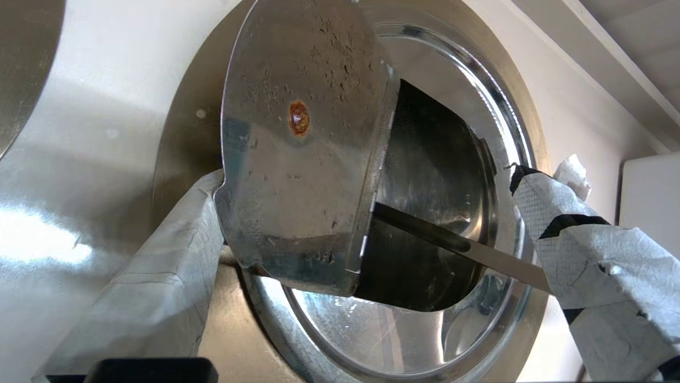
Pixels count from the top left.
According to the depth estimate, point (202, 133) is 16cm from the camera.
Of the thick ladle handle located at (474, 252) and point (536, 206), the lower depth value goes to point (536, 206).
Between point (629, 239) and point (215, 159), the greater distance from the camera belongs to point (215, 159).
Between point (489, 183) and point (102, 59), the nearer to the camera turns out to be point (102, 59).
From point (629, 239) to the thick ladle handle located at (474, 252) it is 15cm.
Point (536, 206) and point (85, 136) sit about 16cm from each other.
